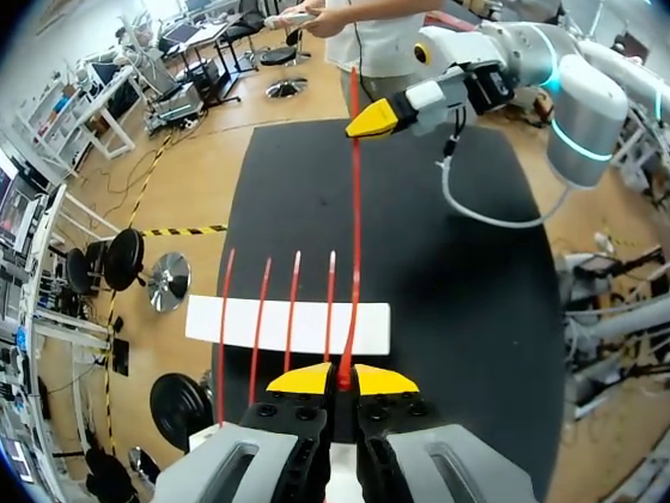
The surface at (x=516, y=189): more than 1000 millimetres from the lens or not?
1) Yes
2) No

2)

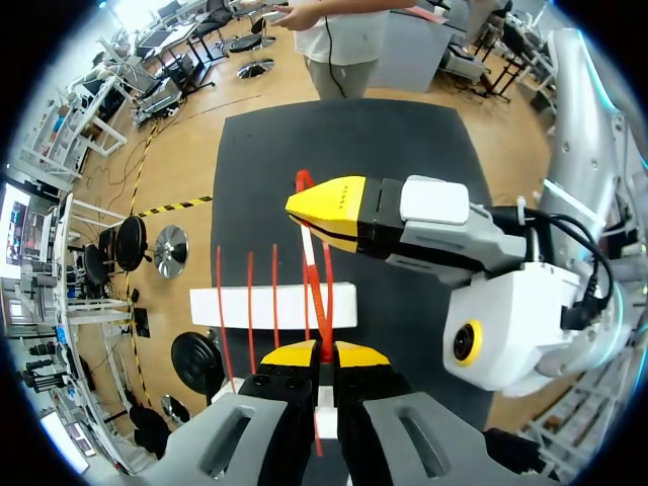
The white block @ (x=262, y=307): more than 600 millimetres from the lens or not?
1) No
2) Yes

1)

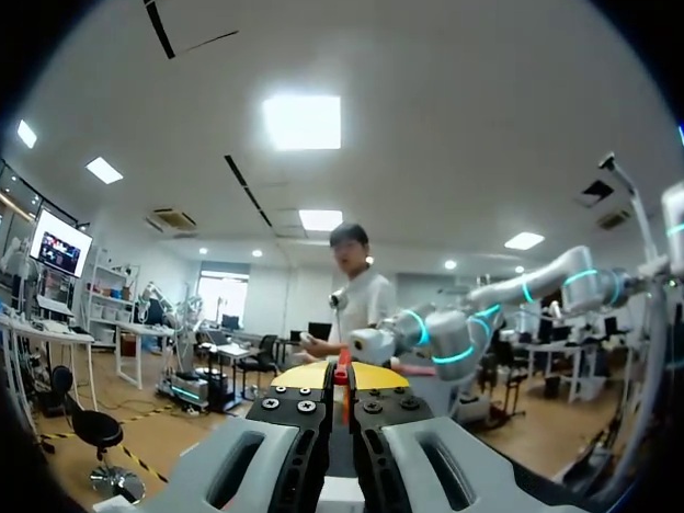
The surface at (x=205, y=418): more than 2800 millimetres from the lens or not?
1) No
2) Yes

1)

